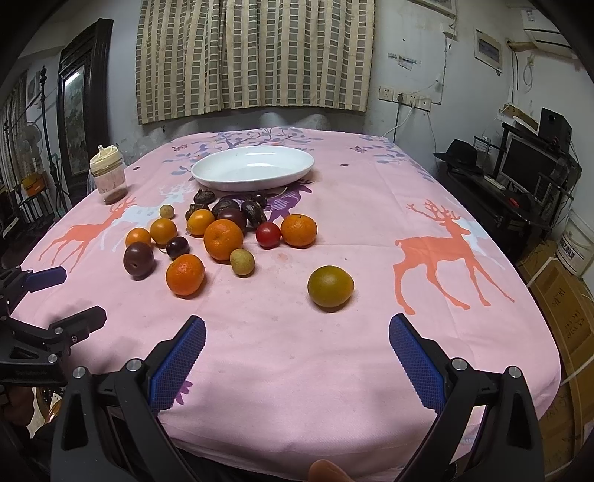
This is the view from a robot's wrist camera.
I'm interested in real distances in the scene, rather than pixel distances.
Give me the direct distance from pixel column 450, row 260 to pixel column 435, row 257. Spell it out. twenty-five millimetres
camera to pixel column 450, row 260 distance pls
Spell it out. two hundred fifty-three millimetres
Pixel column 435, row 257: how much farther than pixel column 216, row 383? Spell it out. one hundred twenty-three millimetres
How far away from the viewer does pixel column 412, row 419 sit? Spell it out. one hundred thirteen millimetres
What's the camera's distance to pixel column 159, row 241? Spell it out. two hundred sixty-four millimetres
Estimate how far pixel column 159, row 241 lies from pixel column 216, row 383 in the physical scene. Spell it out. two hundred eleven millimetres
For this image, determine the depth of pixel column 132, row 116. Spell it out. one thousand eighty-seven millimetres
